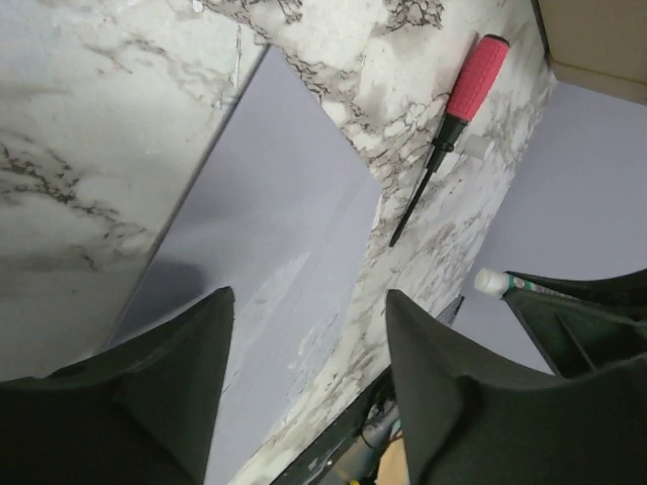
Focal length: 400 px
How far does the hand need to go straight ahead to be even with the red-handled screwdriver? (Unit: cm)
18 cm
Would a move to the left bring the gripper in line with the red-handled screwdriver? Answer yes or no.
no
